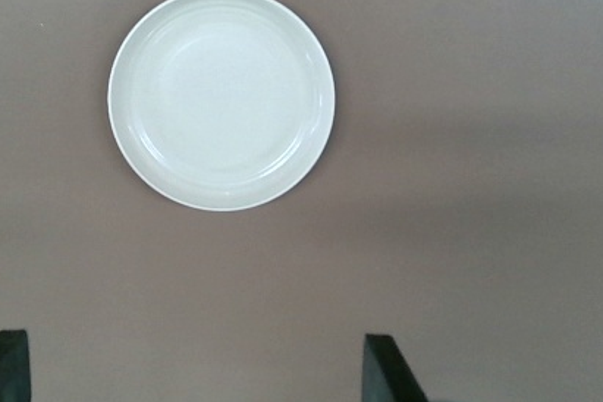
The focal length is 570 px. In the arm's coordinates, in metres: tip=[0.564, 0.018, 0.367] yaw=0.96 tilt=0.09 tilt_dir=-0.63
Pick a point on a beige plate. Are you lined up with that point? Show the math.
Beige plate: at (222, 100)
Where the gripper would land: (223, 124)
Offset right in the picture ≈ 0.000 m
Offset up in the picture ≈ 0.022 m
Picture right, in the arm's axes = (cos(yaw), sin(yaw)) = (cos(0.96), sin(0.96)) = (0.574, 0.819)
Picture up, in the arm's axes = (-sin(yaw), cos(yaw)) = (-0.819, 0.574)
Move = offset right · picture right + offset up · picture up = 0.000 · (0.574, 0.819) + 0.022 · (-0.819, 0.574) = (-0.018, 0.013) m
New position = tip + move = (0.564, 0.018) + (-0.018, 0.013) = (0.546, 0.031) m
Distance to move = √((-0.018)² + 0.013²) = 0.022 m
Lined up (within 0.02 m)? 0.022 ≥ 0.02, so no
